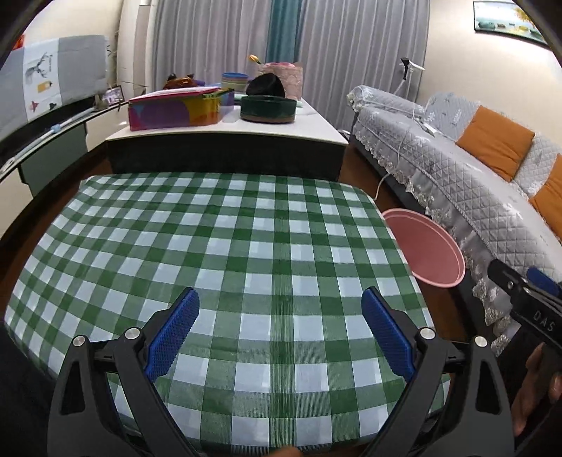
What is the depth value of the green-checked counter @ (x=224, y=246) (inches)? 11.8 in
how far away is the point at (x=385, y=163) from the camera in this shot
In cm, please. 113.8 cm
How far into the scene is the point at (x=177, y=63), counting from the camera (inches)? 61.8 in
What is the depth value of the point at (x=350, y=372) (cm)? 17.9 cm
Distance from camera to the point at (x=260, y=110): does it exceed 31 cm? yes
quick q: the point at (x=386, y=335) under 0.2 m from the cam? yes
